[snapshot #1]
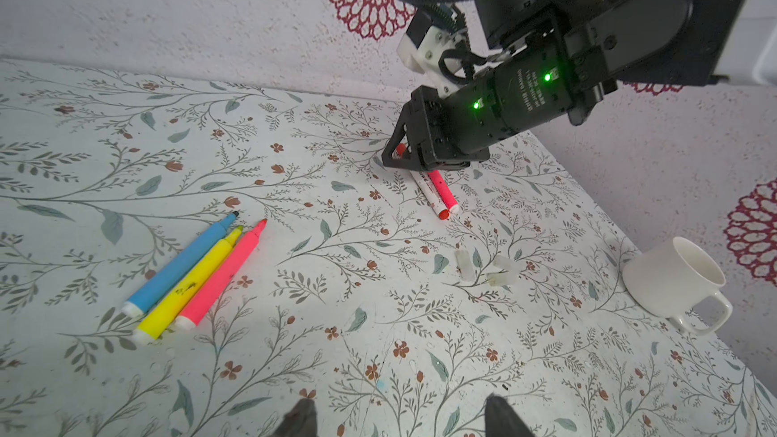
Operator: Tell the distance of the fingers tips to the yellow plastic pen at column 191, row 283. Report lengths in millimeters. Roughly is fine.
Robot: 237
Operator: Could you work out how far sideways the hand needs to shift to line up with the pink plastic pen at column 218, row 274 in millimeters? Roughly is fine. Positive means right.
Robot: -160
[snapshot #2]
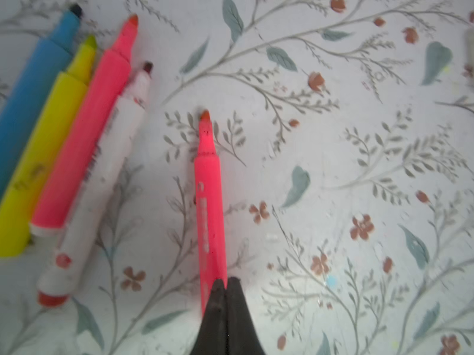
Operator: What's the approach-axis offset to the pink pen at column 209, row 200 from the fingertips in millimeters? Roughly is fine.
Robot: 31
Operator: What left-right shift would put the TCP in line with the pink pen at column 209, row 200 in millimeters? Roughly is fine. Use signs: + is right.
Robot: -9
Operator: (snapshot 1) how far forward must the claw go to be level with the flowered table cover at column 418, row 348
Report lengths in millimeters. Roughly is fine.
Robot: 163
